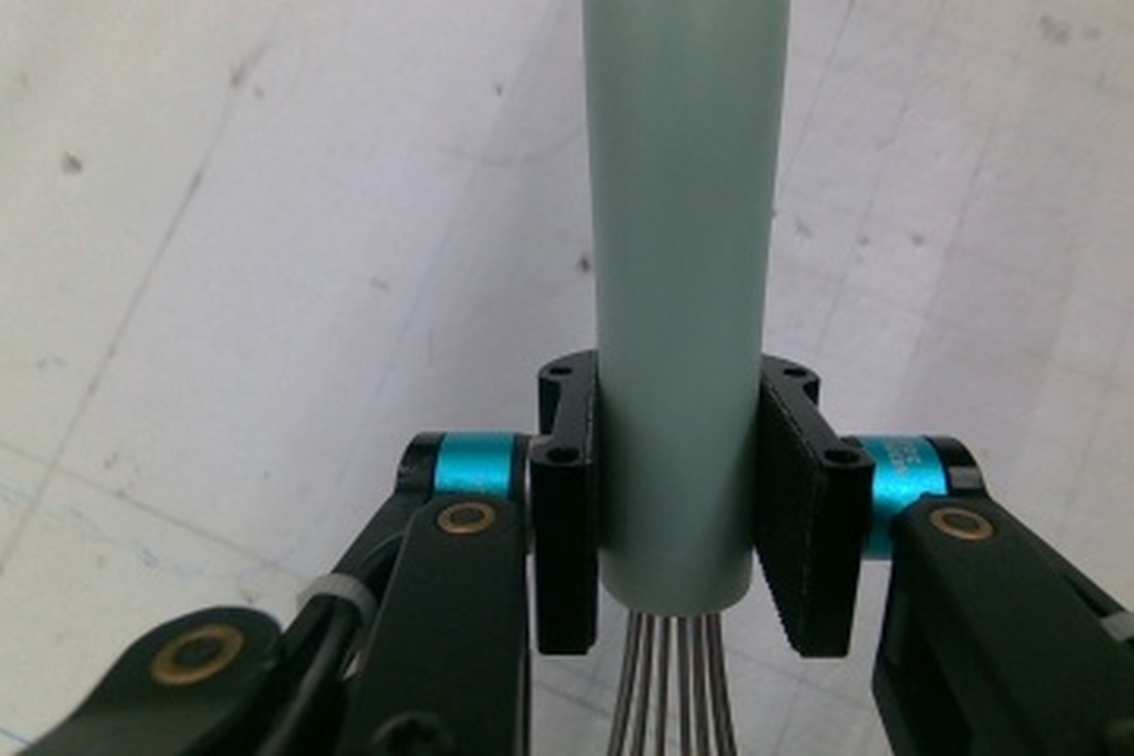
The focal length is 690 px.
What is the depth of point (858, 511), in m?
0.07
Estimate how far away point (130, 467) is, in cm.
18.5
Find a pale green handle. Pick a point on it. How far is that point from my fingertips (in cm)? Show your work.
Where the fingertips would meet: pixel (663, 423), depth: about 11.4 cm
Pale green handle: pixel (685, 55), depth: about 7.1 cm
Ahead = object depth - fingertip depth = 7.1 - 11.4 = -4.3 cm
Right of the fingertips: about -0.1 cm
Down from the fingertips: about -4.1 cm
Total distance = sqrt(ahead^2 + right^2 + down^2) = sqrt((-4.3)^2 + (-0.1)^2 + (-4.1)^2) = 5.9 cm
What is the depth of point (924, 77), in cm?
19.0
